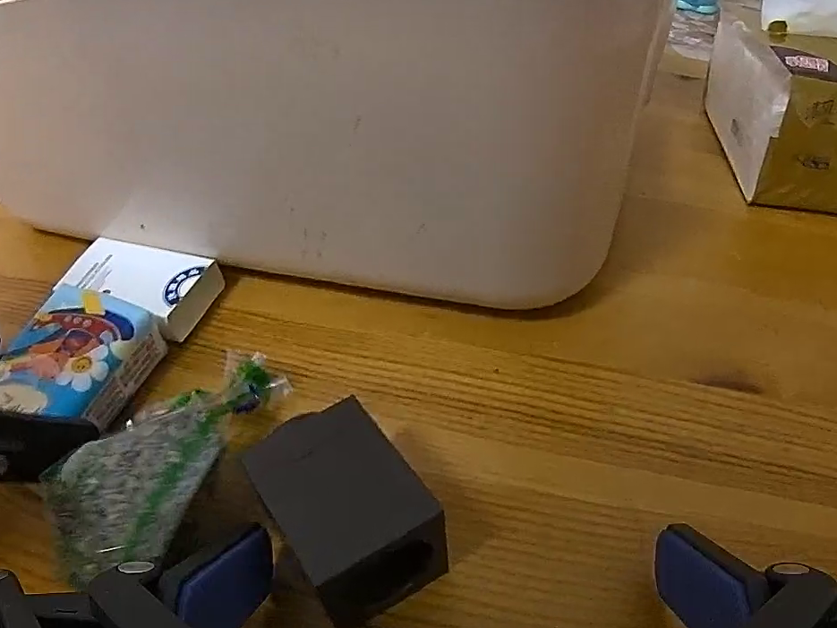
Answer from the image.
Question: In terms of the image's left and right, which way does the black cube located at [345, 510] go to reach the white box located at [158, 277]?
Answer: left

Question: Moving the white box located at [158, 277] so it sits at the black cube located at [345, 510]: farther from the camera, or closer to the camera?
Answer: closer

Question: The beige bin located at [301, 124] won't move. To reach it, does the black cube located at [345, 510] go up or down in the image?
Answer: up

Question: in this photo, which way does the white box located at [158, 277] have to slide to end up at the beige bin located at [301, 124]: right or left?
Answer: right

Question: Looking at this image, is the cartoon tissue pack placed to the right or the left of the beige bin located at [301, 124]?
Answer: left

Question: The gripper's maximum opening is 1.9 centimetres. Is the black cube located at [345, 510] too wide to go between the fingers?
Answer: Yep

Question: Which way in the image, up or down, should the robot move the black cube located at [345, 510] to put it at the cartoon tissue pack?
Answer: up

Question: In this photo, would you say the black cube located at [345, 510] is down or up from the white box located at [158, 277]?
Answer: down

